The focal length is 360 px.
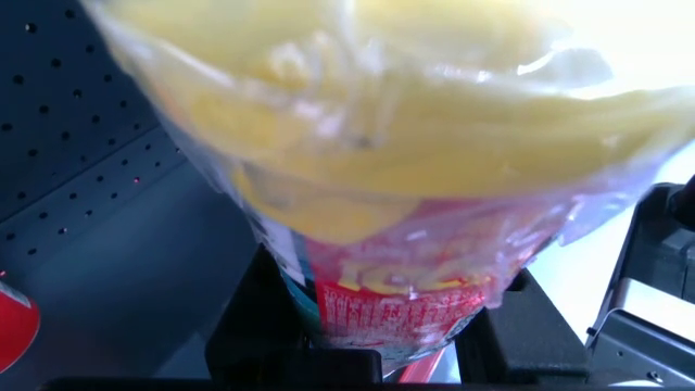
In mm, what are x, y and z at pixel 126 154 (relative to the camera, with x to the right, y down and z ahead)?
(-197, -41, 314)

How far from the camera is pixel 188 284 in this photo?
30.8cm

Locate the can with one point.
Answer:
[402,163]

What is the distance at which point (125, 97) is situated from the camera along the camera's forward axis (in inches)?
11.48

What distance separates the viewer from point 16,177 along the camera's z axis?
0.256 meters

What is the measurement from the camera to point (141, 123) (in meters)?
0.314

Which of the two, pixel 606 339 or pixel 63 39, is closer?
pixel 63 39

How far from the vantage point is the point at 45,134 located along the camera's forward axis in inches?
10.14

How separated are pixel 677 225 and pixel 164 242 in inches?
24.85

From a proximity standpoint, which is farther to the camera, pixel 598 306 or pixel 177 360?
pixel 598 306

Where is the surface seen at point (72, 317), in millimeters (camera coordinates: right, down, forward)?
(-219, 93, 279)

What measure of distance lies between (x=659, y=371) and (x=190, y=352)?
484mm

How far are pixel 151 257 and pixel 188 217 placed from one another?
0.162 ft

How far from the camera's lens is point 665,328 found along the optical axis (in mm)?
393

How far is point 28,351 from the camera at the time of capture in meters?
0.261

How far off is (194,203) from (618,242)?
1.868 feet

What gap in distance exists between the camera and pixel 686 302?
410 mm
